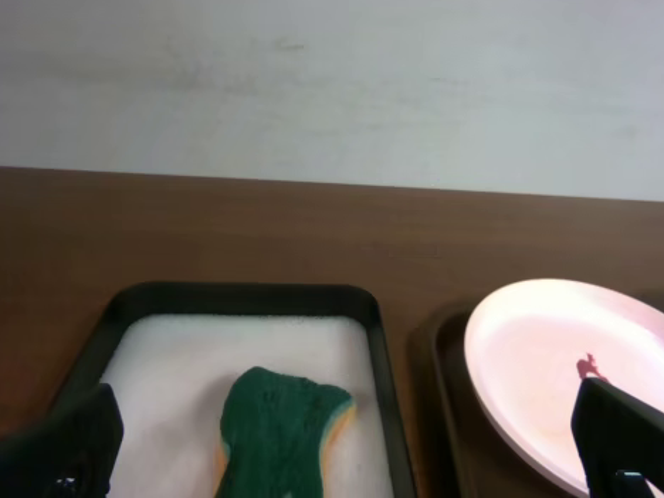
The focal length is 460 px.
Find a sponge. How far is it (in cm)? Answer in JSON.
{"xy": [287, 413], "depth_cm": 25.4}
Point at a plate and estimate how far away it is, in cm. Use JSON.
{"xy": [558, 332], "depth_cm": 35.7}
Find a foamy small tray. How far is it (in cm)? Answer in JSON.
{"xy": [183, 334], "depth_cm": 33.6}
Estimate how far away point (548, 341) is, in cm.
35.0
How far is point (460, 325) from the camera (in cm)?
37.5
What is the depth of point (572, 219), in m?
0.584
